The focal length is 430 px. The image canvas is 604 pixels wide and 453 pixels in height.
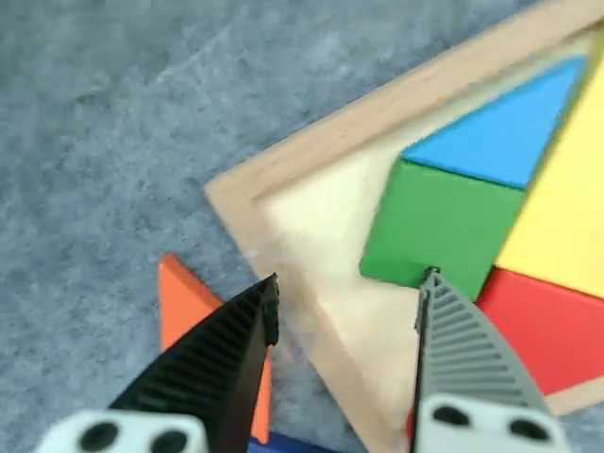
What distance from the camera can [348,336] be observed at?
14.2cm

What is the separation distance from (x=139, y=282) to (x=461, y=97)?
0.370 ft

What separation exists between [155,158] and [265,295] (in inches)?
2.05

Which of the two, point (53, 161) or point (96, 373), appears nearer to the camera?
point (53, 161)

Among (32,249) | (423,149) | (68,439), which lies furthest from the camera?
(32,249)

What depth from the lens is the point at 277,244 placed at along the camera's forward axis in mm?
127

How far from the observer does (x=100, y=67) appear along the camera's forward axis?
0.118 m

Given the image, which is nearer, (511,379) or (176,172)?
(511,379)

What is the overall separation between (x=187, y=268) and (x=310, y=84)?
2.72 inches

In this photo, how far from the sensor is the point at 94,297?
0.472 ft

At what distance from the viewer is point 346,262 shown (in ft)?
0.432

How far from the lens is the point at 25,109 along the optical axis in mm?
122

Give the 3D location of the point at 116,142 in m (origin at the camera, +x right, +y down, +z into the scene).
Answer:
(-0.054, -0.025, 0.124)

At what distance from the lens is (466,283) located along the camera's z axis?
12.4cm

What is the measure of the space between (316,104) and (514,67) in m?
0.051

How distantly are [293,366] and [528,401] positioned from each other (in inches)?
3.47

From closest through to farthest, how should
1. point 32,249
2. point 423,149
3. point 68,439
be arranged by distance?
point 68,439, point 423,149, point 32,249

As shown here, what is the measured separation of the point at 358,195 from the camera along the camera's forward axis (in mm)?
124

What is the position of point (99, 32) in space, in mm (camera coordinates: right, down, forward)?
(-54, -52, 114)

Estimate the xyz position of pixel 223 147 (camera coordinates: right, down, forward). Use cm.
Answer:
(-2.3, -2.3, 12.4)

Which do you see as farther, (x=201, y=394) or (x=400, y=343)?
(x=400, y=343)

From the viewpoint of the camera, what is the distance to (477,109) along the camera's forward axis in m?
0.112
